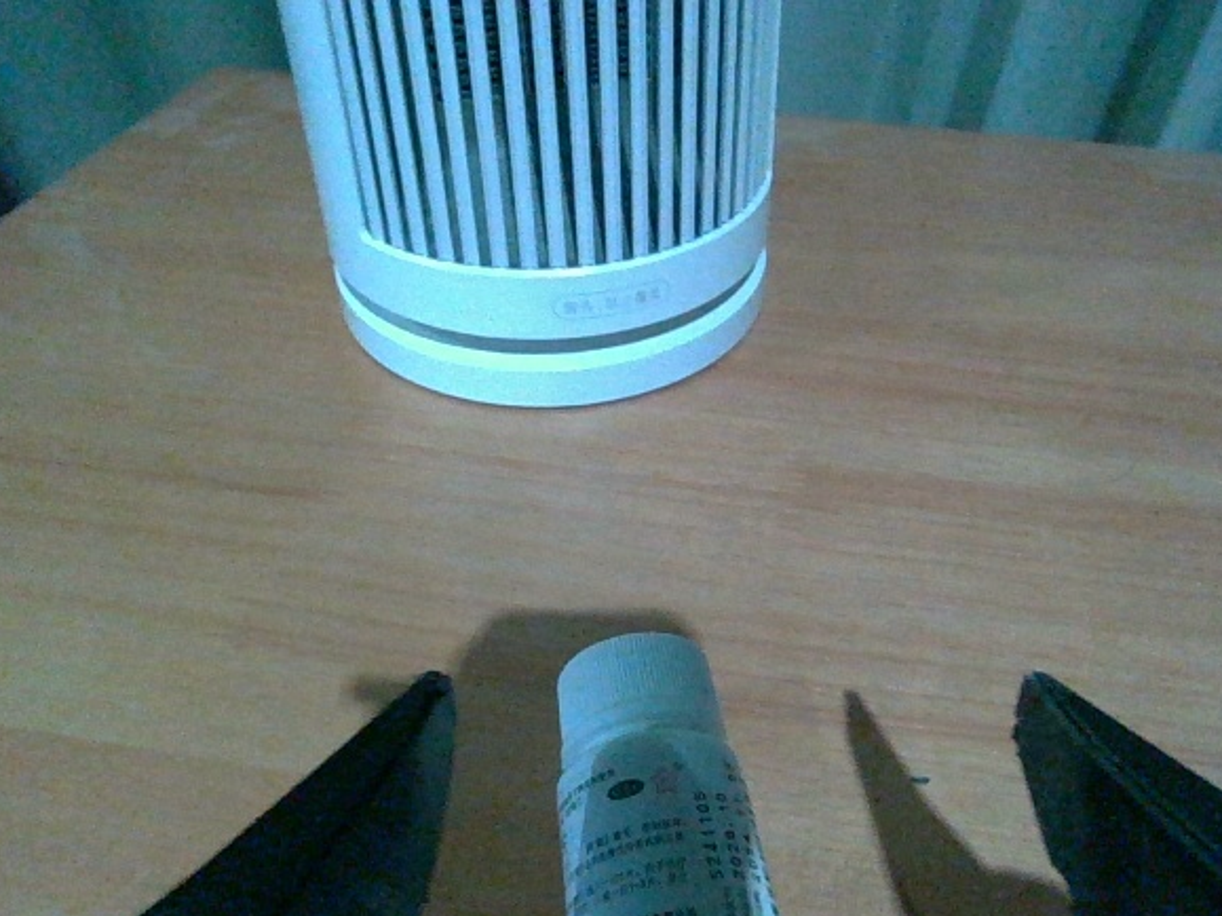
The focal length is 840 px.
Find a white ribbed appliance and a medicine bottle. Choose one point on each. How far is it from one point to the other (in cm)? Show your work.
White ribbed appliance: at (543, 193), depth ≈ 19.0 cm
Medicine bottle: at (661, 847), depth ≈ 11.6 cm
Difference in the image plane ≈ 12.2 cm
Depth difference = 19.0 − 11.6 = 7.4 cm
Straight-line distance = √(difference in the image plane² + depth difference²) = √(12.2² + 7.4²) = 14.3 cm
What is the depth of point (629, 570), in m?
0.183
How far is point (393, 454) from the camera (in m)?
0.209
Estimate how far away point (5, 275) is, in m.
0.265
